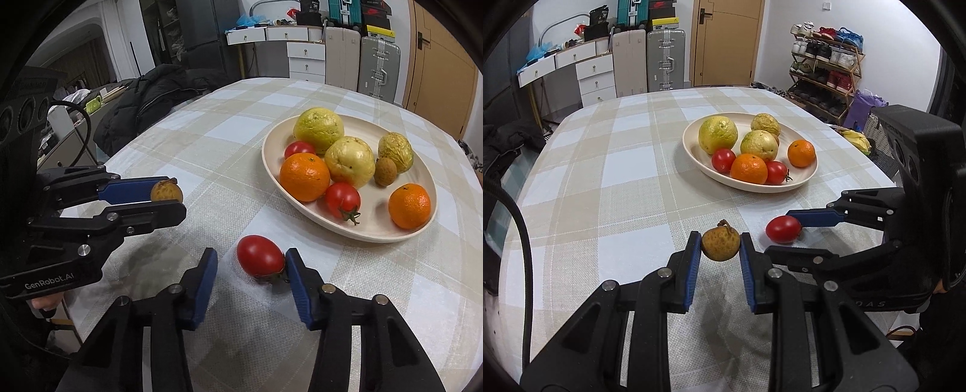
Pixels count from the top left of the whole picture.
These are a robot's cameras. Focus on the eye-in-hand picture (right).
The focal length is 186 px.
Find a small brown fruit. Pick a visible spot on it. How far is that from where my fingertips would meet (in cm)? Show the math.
Where the fingertips would meet: pixel (719, 237), depth ≈ 13.1 cm
Small brown fruit: pixel (721, 243), depth ≈ 10.1 cm
Ahead = object depth − fingertip depth = 10.1 − 13.1 = -3.0 cm
Right of the fingertips ≈ 0.1 cm
Down from the fingertips ≈ -0.4 cm
Distance = √(ahead² + right² + down²) = √((-3.0)² + 0.1² + (-0.4)²) = 3.0 cm
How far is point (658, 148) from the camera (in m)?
0.307
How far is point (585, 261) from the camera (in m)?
0.151
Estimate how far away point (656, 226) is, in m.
0.199
